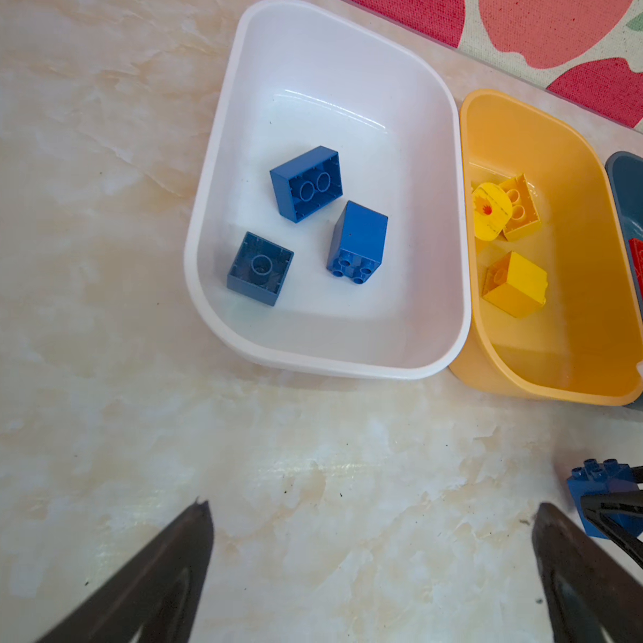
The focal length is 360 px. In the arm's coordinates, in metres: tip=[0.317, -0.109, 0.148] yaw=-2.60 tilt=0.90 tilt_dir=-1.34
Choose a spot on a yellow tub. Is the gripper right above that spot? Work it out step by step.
Yellow tub: at (567, 353)
Going straight down, the gripper lands at: (285, 493)
Error right in the image ≈ 0.247 m
Error up in the image ≈ 0.101 m
Image right, in the arm's axes = (cos(yaw), sin(yaw)) = (cos(-2.60), sin(-2.60)) = (-0.857, -0.516)
Image up, in the arm's axes = (-sin(yaw), cos(yaw)) = (0.516, -0.857)
Move = error right * image right + error up * image up = 0.247 * (-0.857, -0.516) + 0.101 * (0.516, -0.857) = (-0.160, -0.214) m
Goal = tip + move = (0.317, -0.109) + (-0.160, -0.214) = (0.157, -0.323) m
Distance to move = sqrt((-0.160)^2 + (-0.214)^2) = 0.267 m
Lined up (within 0.02 m)? 0.267 >= 0.02, so no
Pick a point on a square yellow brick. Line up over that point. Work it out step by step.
Square yellow brick: at (516, 279)
Going straight down, the gripper lands at: (285, 493)
Error right in the image ≈ 0.169 m
Error up in the image ≈ 0.145 m
Image right, in the arm's axes = (cos(yaw), sin(yaw)) = (cos(-2.60), sin(-2.60)) = (-0.857, -0.516)
Image up, in the arm's axes = (-sin(yaw), cos(yaw)) = (0.516, -0.857)
Move = error right * image right + error up * image up = 0.169 * (-0.857, -0.516) + 0.145 * (0.516, -0.857) = (-0.070, -0.211) m
Goal = tip + move = (0.317, -0.109) + (-0.070, -0.211) = (0.247, -0.320) m
Distance to move = sqrt((-0.070)^2 + (-0.211)^2) = 0.222 m
Lined up to begin with (within 0.02 m)? 0.222 >= 0.02, so no
